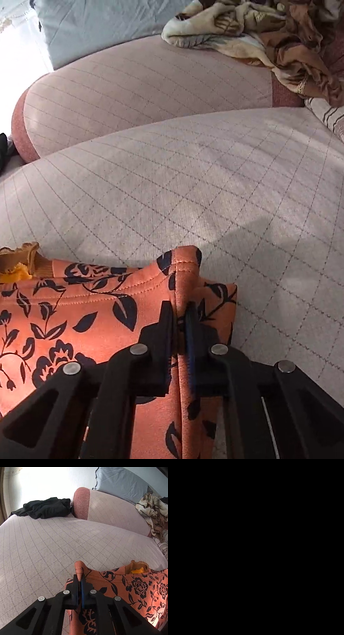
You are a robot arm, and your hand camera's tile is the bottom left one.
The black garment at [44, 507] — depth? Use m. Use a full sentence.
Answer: Along the camera's viewing axis, the black garment at [44, 507] is 0.354 m out.
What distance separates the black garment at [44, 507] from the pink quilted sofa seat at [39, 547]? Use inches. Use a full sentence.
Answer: As the crow flies, the black garment at [44, 507] to the pink quilted sofa seat at [39, 547] is 10.5 in.
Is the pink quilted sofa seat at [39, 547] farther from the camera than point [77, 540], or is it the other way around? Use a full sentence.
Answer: Seen from the camera, of the pink quilted sofa seat at [39, 547] and point [77, 540] the further one is point [77, 540].
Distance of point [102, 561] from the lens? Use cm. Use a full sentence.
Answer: The distance between the lens and point [102, 561] is 24.9 cm.
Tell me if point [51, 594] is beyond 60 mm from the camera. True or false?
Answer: True.
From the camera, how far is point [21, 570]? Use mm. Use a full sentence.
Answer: In camera coordinates, point [21, 570] has a depth of 166 mm.
